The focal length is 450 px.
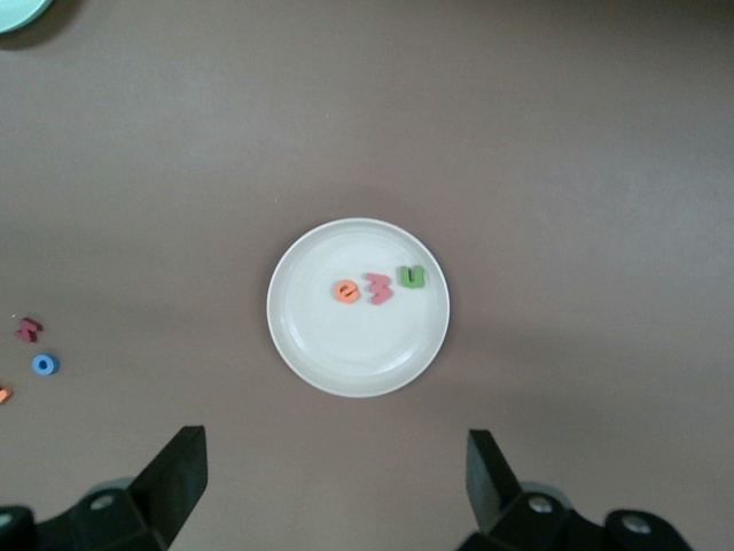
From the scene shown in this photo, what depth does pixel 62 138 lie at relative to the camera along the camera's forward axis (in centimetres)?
48.9

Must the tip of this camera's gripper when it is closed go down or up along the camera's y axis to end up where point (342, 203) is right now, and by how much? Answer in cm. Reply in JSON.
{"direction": "up", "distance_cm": 14.1}

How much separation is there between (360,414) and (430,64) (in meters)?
0.400

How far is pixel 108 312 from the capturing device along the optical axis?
51.7cm

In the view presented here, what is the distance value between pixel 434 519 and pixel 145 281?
1.477ft

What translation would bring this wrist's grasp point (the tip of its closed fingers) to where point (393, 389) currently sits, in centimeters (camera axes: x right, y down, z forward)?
(3.9, 7.1, 35.2)

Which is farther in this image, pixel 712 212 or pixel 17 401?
pixel 17 401

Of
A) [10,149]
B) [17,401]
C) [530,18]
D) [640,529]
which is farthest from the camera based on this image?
[17,401]

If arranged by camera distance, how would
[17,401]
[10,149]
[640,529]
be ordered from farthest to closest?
[17,401], [10,149], [640,529]

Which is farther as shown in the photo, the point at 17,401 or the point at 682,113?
the point at 17,401

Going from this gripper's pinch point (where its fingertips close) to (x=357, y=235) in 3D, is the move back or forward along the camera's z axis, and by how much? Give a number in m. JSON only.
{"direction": "forward", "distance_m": 0.322}

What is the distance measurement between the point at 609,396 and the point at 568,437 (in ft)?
0.225

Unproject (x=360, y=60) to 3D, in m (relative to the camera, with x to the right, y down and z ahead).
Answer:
(-0.010, -0.230, 0.468)

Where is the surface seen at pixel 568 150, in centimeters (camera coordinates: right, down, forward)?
(21.4, -13.6, 47.6)

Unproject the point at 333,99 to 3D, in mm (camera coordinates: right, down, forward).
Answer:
(-39, -191, 475)

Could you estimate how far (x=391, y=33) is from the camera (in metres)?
0.463

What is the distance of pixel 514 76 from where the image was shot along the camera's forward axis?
0.466m

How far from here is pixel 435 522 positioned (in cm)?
54.6

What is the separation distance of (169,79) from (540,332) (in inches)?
19.59

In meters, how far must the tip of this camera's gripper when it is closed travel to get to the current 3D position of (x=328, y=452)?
0.405

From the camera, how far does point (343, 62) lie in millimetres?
469

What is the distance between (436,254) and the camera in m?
0.497

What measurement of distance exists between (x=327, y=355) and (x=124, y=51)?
0.399 metres

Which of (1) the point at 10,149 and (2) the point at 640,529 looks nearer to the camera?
(2) the point at 640,529

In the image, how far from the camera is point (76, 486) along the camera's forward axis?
1.815ft

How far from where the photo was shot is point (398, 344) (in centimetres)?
50.8

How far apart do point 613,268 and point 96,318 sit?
1.959 feet
